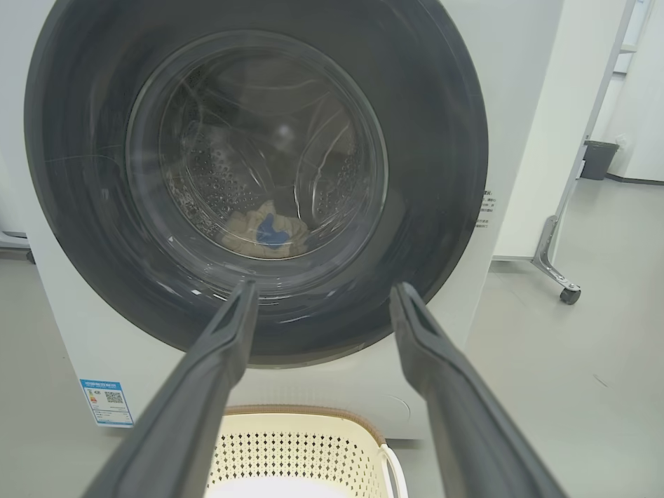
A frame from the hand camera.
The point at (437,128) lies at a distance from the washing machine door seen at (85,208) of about 0.389 m.
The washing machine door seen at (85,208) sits 0.369 m from the camera.
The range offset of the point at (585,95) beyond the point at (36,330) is 0.172 m.
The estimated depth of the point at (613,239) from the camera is 1.667 m.
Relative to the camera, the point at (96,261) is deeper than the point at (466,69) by 0.091 m.
